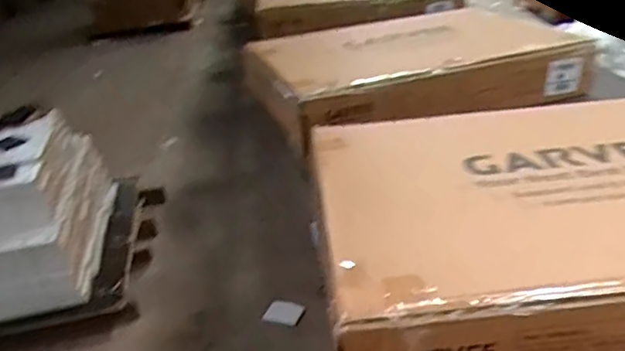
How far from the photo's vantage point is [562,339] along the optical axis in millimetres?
713

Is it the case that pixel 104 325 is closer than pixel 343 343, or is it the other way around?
pixel 343 343

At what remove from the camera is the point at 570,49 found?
1.627m

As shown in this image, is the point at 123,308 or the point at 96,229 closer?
the point at 123,308

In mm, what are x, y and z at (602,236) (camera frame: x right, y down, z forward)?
(433, 92, 866)

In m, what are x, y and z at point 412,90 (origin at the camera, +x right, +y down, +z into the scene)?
(0.265, -0.226, 1.533)

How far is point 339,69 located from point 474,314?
48.24 inches

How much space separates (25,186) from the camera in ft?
6.773

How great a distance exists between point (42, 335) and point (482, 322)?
1.849m

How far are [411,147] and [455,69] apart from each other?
2.093 feet

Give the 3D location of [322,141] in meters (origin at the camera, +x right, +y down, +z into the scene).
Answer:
(0.018, -0.063, 1.090)

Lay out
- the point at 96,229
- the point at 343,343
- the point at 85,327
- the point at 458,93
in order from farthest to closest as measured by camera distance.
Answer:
1. the point at 96,229
2. the point at 85,327
3. the point at 458,93
4. the point at 343,343

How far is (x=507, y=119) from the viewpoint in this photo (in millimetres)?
1113

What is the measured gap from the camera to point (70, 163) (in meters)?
2.587

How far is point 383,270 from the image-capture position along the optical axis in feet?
2.708

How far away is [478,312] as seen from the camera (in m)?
0.701

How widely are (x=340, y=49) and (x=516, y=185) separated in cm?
96.6

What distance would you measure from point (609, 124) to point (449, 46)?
33.31 inches

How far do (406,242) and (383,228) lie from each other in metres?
0.040

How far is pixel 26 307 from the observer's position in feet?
7.038

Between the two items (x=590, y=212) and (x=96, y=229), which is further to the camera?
(x=96, y=229)

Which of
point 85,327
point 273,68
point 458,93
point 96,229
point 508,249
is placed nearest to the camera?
point 508,249

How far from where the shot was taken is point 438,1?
96.83 inches
